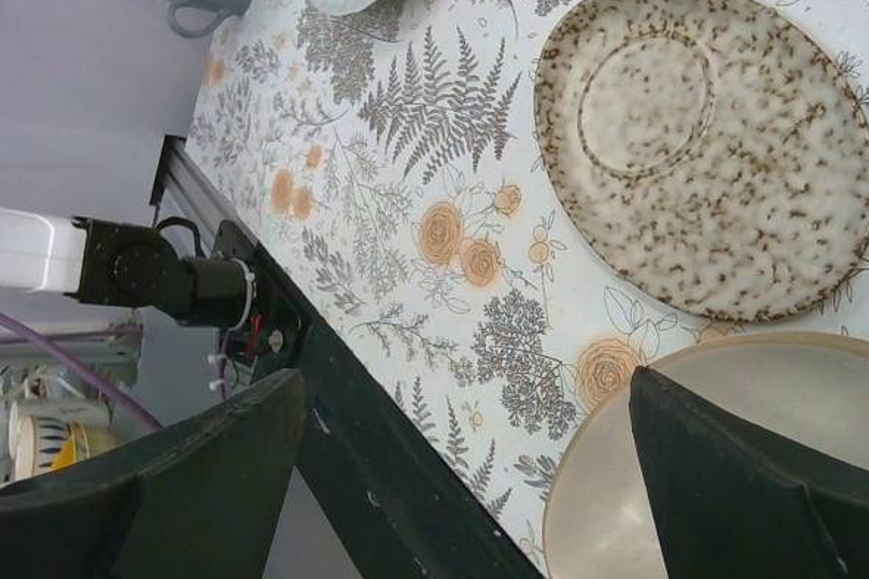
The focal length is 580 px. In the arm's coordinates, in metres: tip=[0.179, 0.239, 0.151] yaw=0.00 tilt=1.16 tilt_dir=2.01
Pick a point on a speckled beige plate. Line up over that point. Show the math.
Speckled beige plate: at (704, 139)
Going straight down, the gripper lands at: (693, 377)
Gap right in the image ~ 0.013 m
Gap up in the image ~ 0.100 m
Image right, in the arm's axes = (cos(yaw), sin(yaw)) = (cos(0.00), sin(0.00)) = (1.000, 0.000)
Image up, in the arm's axes = (-sin(yaw), cos(yaw)) = (0.000, 1.000)
Move = gap right * image right + gap up * image up = 0.013 * (1.000, 0.000) + 0.100 * (0.000, 1.000) = (0.013, 0.100) m
New position = tip + move = (0.179, 0.239) + (0.013, 0.100) = (0.192, 0.339) m
Length of the move = sqrt(0.013**2 + 0.100**2) = 0.101 m
Lined up before the move (within 0.02 m)? 0.101 >= 0.02, so no
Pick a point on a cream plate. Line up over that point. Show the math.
Cream plate: at (846, 397)
Going straight down, the gripper lands at: (693, 377)
Gap right in the image ~ 0.061 m
Gap up in the image ~ -0.006 m
Image right, in the arm's axes = (cos(yaw), sin(yaw)) = (cos(0.00), sin(0.00)) = (1.000, 0.000)
Image up, in the arm's axes = (-sin(yaw), cos(yaw)) = (0.000, 1.000)
Move = gap right * image right + gap up * image up = 0.061 * (1.000, 0.000) + (-0.006) * (0.000, 1.000) = (0.061, -0.006) m
New position = tip + move = (0.179, 0.239) + (0.061, -0.006) = (0.240, 0.233) m
Length of the move = sqrt(0.061**2 + (-0.006)**2) = 0.061 m
Lined up before the move (within 0.02 m)? 0.061 >= 0.02, so no
